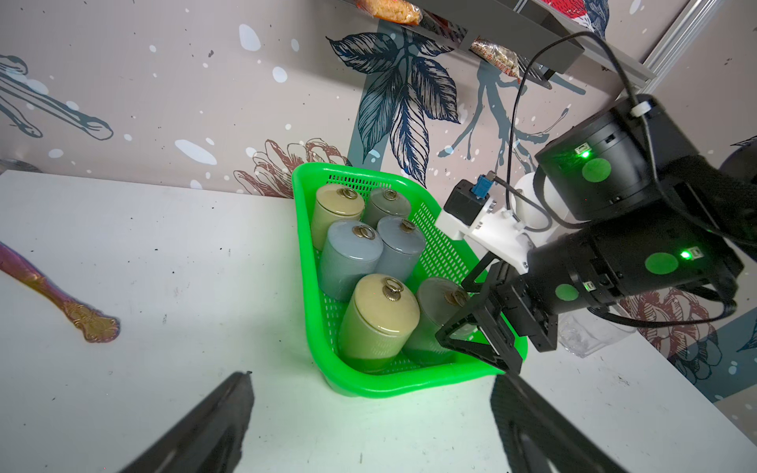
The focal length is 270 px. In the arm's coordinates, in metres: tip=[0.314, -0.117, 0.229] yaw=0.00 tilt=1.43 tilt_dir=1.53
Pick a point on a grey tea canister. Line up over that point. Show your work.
Grey tea canister: pixel (434, 307)
Where the gripper would land: below the image
Error right in the image: about 0.114 m
Error up in the image: about 0.159 m
Image right, in the arm's axes = (cos(yaw), sin(yaw)) = (cos(0.00), sin(0.00)) = (1.000, 0.000)
Image up, in the arm's axes = (-sin(yaw), cos(yaw)) = (0.000, 1.000)
Move = error right * image right + error up * image up = 0.114 * (1.000, 0.000) + 0.159 * (0.000, 1.000) = (0.114, 0.159) m
New position = tip + move = (0.314, -0.117) + (0.114, 0.159) = (0.428, 0.042) m
Length of the move = sqrt(0.114^2 + 0.159^2) = 0.196 m
Lined up to begin with (within 0.02 m)? 0.196 >= 0.02, so no
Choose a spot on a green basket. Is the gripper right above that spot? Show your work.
Green basket: pixel (303, 253)
Where the gripper would land: below the image
Error right in the image: about -0.047 m
Error up in the image: about 0.184 m
Image right, in the arm's axes = (cos(yaw), sin(yaw)) = (cos(0.00), sin(0.00)) = (1.000, 0.000)
Image up, in the arm's axes = (-sin(yaw), cos(yaw)) = (0.000, 1.000)
Move = error right * image right + error up * image up = -0.047 * (1.000, 0.000) + 0.184 * (0.000, 1.000) = (-0.047, 0.184) m
New position = tip + move = (0.314, -0.117) + (-0.047, 0.184) = (0.267, 0.067) m
Length of the move = sqrt((-0.047)^2 + 0.184^2) = 0.190 m
Lined up (within 0.02 m)? 0.190 >= 0.02, so no
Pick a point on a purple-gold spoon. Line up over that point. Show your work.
Purple-gold spoon: pixel (60, 303)
Where the gripper would land: below the image
Error right in the image: about -0.276 m
Error up in the image: about 0.136 m
Image right, in the arm's axes = (cos(yaw), sin(yaw)) = (cos(0.00), sin(0.00)) = (1.000, 0.000)
Image up, in the arm's axes = (-sin(yaw), cos(yaw)) = (0.000, 1.000)
Move = error right * image right + error up * image up = -0.276 * (1.000, 0.000) + 0.136 * (0.000, 1.000) = (-0.276, 0.136) m
New position = tip + move = (0.314, -0.117) + (-0.276, 0.136) = (0.038, 0.019) m
Length of the move = sqrt((-0.276)^2 + 0.136^2) = 0.308 m
Lined up to begin with (within 0.02 m)? 0.308 >= 0.02, so no
